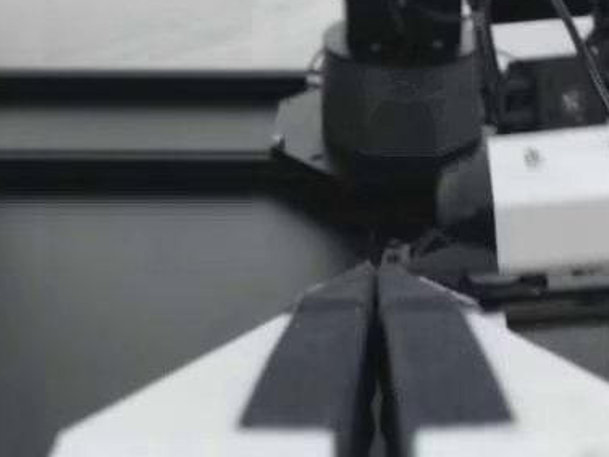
**Find the distance between the spot at pixel (312, 52) and the camera. In centimetres, please. Reply in plain English.**
It's 101.0 cm away.

**Find which of the spot at pixel (230, 97) and the spot at pixel (312, 178) lies farther from the camera. Reply in plain English.**
The spot at pixel (230, 97), by depth.

**Would you say the spot at pixel (205, 309) sits under 100 cm away from the camera?**
yes

**Camera distance of the spot at pixel (37, 320) in centimetres? Reply in plain English.**
About 63.4 cm.

**Distance from camera to the spot at pixel (315, 141): does it exceed 200 cm?**
no

**How far back from the lens is the spot at pixel (438, 46) in centimetres? Reply in plain English.**
I'd estimate 70.8 cm.

**Estimate the true distance between the spot at pixel (315, 141) and the spot at pixel (37, 320). In centimetres, please. Reply in plain English.**
Somewhere around 26.1 cm.

